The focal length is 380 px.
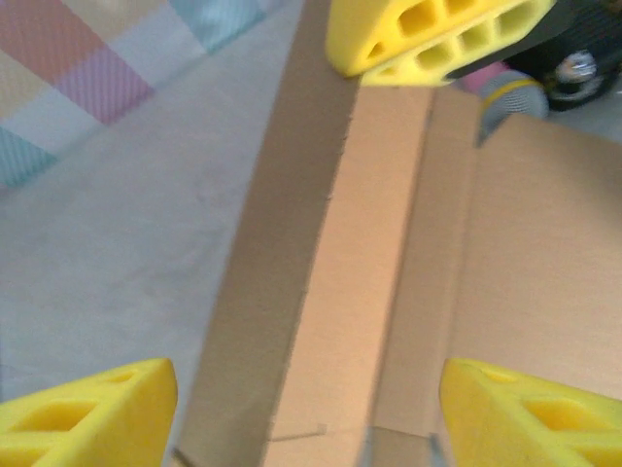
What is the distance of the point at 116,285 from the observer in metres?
0.423

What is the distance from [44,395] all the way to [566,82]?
0.356m

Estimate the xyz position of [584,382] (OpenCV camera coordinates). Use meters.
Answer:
(0.186, 0.099, 0.252)

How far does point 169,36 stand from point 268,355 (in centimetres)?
46.9

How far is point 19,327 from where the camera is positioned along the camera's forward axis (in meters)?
0.453

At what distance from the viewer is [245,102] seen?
1.452ft

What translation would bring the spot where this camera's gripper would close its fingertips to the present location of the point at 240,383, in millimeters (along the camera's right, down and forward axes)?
(-20, 9, 19)

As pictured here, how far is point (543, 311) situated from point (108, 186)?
1.577ft

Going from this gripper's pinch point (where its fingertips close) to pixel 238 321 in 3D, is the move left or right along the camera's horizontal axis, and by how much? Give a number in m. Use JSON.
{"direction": "left", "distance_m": 0.022}

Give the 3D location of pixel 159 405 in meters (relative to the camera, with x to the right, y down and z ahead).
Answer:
(-0.033, 0.038, 0.085)

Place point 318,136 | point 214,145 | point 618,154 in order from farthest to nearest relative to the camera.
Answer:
1. point 214,145
2. point 618,154
3. point 318,136

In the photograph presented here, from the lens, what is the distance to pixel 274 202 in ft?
0.414

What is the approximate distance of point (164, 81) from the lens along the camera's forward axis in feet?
1.650

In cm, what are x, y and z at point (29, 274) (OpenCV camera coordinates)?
(-34.7, 5.0, 47.6)

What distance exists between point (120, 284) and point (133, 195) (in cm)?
10.9

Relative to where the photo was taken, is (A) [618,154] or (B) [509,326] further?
(A) [618,154]

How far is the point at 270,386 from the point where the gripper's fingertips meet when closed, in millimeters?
17

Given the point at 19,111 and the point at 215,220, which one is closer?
the point at 215,220

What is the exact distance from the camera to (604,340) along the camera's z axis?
0.850ft

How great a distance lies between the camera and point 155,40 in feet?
1.496

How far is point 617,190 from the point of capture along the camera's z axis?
0.940 ft

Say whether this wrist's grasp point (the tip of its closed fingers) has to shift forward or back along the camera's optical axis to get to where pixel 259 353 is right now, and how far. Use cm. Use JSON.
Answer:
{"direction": "forward", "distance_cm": 1.8}

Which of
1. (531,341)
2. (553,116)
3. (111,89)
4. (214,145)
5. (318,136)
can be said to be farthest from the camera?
(111,89)

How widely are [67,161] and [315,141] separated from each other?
1.710 ft

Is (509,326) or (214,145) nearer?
(509,326)

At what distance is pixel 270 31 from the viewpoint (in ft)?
1.528
